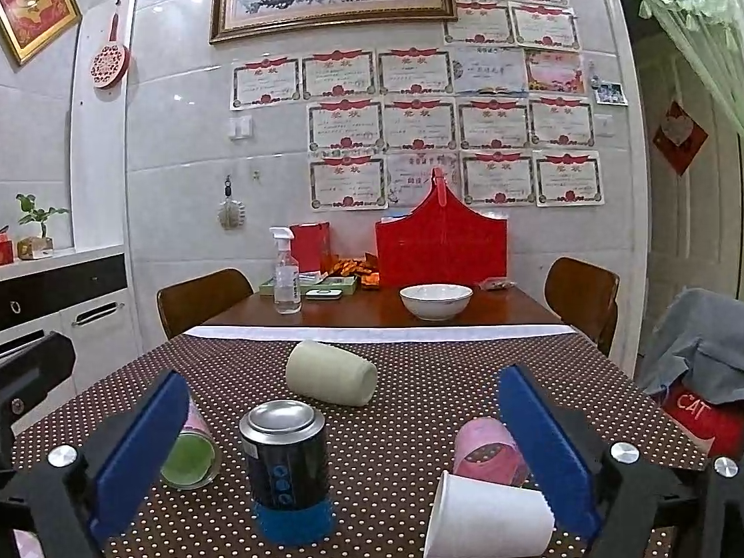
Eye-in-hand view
(1) Please work out how wide the cream cylinder at (x=321, y=372) is.
Solution: 2.8 inches
(2) How far is the cream cylinder at (x=321, y=372) from me, looking through this camera?
Solution: 19.8 inches
(3) Check the length of the cream cylinder at (x=321, y=372).
Solution: 4.6 inches
(4) From the camera, how far is the pink cup at (x=487, y=456)?
Solution: 11.9 inches
